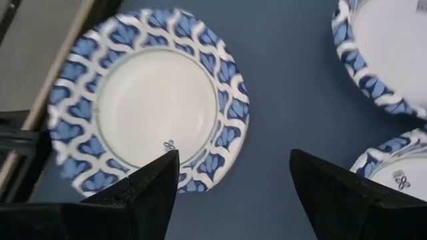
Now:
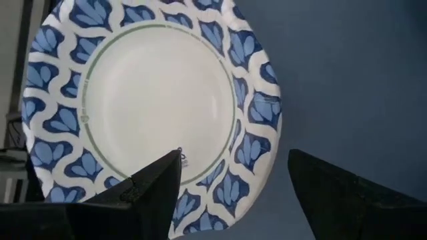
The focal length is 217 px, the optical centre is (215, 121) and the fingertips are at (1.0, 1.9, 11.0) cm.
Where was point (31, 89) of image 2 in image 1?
[64, 80]
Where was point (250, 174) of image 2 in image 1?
[226, 152]
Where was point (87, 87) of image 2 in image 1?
[105, 87]
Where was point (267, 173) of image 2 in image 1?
[238, 150]
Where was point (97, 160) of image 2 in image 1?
[102, 144]
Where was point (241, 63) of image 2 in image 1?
[226, 80]
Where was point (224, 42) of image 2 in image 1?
[215, 67]
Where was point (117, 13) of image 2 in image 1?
[142, 37]
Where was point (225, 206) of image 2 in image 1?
[207, 173]
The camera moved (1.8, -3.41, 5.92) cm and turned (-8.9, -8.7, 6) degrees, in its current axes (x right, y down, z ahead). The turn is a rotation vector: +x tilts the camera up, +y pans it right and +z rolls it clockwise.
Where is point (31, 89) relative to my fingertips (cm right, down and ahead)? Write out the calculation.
Match in image 1: (64, 80)
Lens distortion: small
Corrected for the turn = (64, 80) rotated by (8.9, 8.7, -6) degrees = (100, 63)
Disparity in x = 100 - 31 = 69 px
Pixels from centre = 100 - 215 = -115 px
Depth = (focal length * move right - pixels from centre * move ahead) / disparity = (217 * 1.8 - (-115) * 5.92) / 69 = (390.6 - (-680.8)) / 69 = 1071.4 / 69 = 15.5 cm
Right of the camera: about -13.4 cm
Down from the camera: about -2.3 cm
From the fingertips = (right, down, depth) - fingertips = (-13.4, -2.3, 15.5) - (1.0, 1.9, 11.0) = (-14.4, -4.2, 4.5) cm
Would closing now pinch that exact spot? no
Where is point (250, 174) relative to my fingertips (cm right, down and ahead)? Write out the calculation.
Match in image 1: (226, 152)
Lens distortion: small
Corrected for the turn = (226, 152) rotated by (8.9, 8.7, -6) degrees = (261, 115)
Disparity in y = 115 - 174 = -59 px
Pixels from centre = 115 - 121 = -6 px
Depth = (focal length * move down - pixels from centre * move ahead) / disparity = (217 * (-3.41) - (-6) * 5.92) / (-59) = (-739.97 - (-35.52)) / (-59) = -704.45 / (-59) = 11.9 cm
Right of the camera = (x - centre x) * depth / focal length = (250 - 215) * 11.9 / 217 = 1.9 cm
Down from the camera = (y - centre y) * depth / focal length = (174 - 121) * 11.9 / 217 = 2.9 cm
From the fingertips = (right, down, depth) - fingertips = (1.9, 2.9, 11.9) - (1.0, 1.9, 11.0) = (0.9, 1.0, 0.9) cm
Would closing now pinch that exact spot? maybe
